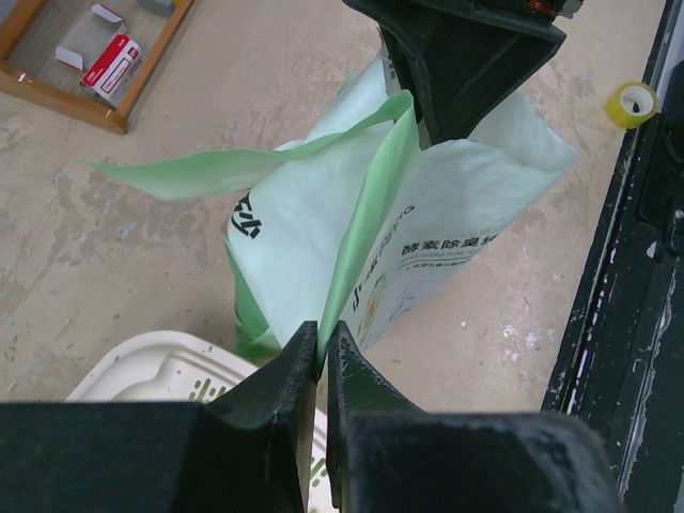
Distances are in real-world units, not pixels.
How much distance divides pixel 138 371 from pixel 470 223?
0.262m

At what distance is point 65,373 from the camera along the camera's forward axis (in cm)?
41.2

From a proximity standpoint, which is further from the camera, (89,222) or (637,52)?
(637,52)

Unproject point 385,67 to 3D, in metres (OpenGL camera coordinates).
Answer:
(0.017, 0.086, -0.185)

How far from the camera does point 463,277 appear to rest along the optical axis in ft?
1.399

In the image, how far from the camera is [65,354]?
41.6 cm

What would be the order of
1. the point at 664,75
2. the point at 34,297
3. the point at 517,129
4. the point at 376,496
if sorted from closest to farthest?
the point at 376,496 → the point at 517,129 → the point at 34,297 → the point at 664,75

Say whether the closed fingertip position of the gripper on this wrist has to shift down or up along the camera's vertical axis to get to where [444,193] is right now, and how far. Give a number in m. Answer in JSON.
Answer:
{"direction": "up", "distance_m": 0.059}

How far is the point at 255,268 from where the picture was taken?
19.2cm

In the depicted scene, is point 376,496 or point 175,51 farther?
point 175,51

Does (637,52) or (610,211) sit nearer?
(610,211)

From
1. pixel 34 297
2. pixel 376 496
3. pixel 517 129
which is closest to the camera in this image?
pixel 376 496

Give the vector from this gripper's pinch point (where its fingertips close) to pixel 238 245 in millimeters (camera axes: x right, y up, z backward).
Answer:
(-42, 32, -45)

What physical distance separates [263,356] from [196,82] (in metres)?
0.320

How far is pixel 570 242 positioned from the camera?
0.434m

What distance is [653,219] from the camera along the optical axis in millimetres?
431

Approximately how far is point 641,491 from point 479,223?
33.0 centimetres

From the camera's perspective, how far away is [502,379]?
40.7 centimetres

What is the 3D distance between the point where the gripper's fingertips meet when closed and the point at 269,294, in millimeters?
52

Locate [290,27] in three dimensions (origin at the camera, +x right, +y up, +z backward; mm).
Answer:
(-68, 276, -489)

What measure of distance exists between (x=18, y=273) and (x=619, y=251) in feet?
2.067

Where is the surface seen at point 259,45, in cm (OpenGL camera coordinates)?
(-10.4, 25.2, -48.5)

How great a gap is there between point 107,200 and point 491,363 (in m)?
0.438

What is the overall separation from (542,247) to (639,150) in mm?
161

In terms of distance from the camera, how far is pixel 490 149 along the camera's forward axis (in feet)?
0.661

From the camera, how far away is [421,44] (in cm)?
16.4

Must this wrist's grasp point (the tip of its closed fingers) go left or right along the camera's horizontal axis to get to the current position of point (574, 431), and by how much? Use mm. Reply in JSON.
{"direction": "right", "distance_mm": 26}
